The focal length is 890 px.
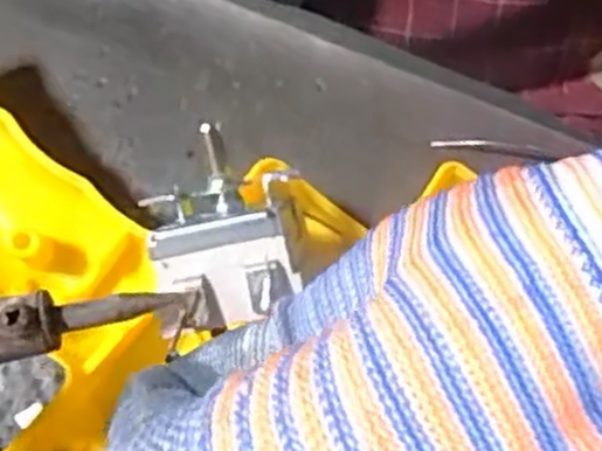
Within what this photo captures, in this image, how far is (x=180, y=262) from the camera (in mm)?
183

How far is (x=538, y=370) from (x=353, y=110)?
15.0 centimetres

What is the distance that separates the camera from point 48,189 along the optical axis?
0.226m

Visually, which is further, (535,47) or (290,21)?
(535,47)

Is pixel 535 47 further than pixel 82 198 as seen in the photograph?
Yes

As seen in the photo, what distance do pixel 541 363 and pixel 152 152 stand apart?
16.2cm

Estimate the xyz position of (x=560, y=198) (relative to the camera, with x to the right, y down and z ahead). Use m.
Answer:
(0.038, -0.004, 0.128)

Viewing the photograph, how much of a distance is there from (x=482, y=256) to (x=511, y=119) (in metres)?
0.134

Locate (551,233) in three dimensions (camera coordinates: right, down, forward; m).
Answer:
(0.035, 0.001, 0.122)

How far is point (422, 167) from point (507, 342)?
13.7 cm

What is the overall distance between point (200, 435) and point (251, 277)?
0.058 metres

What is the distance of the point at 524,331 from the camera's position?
11.4 centimetres

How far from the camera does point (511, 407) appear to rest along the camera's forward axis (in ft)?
0.366

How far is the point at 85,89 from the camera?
0.854ft

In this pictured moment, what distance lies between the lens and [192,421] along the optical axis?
0.128 meters

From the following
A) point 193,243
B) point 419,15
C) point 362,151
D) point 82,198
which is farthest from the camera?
point 419,15

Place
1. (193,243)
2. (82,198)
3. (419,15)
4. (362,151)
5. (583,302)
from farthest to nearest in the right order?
(419,15) > (362,151) > (82,198) > (193,243) > (583,302)

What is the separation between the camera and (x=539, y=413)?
112 millimetres

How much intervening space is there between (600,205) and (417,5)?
0.672 ft

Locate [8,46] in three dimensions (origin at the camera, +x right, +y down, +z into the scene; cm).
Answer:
(-8.0, -4.9, 26.6)

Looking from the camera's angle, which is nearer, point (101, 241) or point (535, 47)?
point (101, 241)

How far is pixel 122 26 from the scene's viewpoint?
26.7 centimetres

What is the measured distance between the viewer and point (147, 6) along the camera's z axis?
0.879ft
